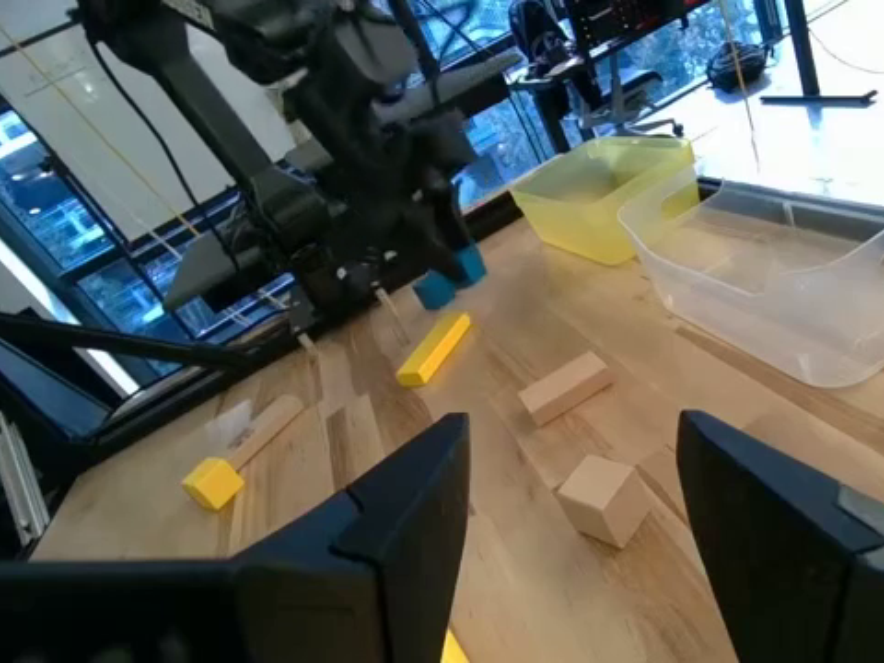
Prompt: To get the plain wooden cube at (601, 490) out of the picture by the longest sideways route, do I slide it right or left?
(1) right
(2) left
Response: 2

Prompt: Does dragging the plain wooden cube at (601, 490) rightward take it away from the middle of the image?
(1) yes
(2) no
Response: 1

